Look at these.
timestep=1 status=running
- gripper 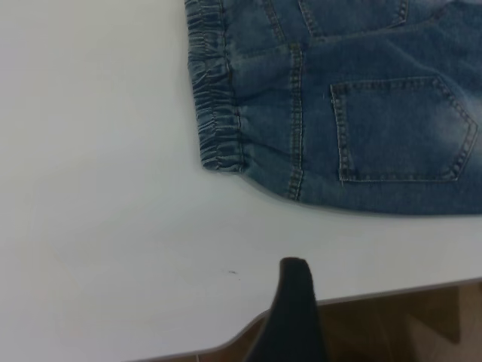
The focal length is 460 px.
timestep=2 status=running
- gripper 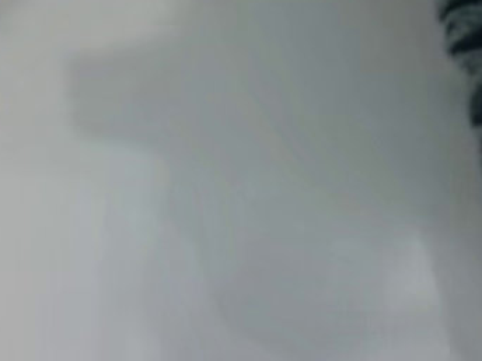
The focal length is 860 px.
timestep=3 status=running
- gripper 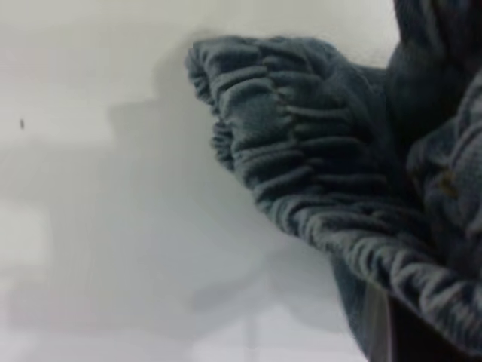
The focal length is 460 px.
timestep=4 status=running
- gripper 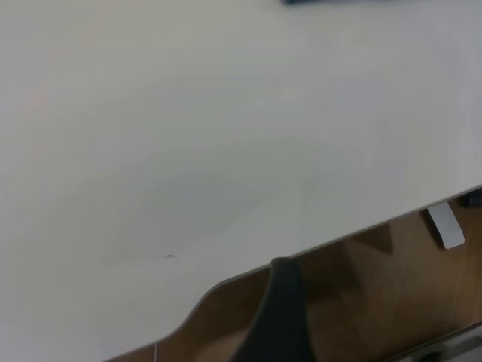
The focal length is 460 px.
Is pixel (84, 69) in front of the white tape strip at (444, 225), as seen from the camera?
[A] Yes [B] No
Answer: A
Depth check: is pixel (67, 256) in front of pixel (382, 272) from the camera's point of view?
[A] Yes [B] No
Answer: A
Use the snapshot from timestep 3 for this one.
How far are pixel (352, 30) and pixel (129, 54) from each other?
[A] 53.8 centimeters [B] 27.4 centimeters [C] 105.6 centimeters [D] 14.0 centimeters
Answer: D
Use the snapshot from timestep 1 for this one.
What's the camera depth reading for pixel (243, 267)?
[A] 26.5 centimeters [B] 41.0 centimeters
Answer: B
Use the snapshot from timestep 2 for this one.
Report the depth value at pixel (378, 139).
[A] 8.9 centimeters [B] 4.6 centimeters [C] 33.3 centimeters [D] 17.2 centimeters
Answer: D
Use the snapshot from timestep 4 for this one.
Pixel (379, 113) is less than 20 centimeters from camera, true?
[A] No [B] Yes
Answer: A
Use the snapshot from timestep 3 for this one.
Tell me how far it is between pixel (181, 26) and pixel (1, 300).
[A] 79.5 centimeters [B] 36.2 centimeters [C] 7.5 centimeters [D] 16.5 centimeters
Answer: D
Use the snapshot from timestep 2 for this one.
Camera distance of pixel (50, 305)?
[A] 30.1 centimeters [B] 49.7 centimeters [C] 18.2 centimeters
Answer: C
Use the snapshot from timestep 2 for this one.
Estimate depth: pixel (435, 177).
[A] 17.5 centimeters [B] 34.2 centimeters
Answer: A
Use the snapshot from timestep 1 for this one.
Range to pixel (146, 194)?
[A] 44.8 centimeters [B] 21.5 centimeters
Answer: A
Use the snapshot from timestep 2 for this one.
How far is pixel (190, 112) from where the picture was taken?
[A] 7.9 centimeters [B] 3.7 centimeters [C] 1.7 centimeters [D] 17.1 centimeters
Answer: D
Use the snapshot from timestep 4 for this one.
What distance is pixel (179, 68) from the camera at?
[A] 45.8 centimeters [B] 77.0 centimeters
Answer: A
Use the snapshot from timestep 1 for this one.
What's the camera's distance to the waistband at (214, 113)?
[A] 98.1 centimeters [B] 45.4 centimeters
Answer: B
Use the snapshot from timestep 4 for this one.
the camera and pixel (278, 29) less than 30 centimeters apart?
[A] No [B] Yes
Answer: A
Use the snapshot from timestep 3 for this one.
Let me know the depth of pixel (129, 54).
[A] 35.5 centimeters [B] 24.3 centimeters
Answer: B
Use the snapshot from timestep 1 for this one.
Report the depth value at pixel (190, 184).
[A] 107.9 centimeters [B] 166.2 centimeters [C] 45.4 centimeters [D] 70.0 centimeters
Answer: C
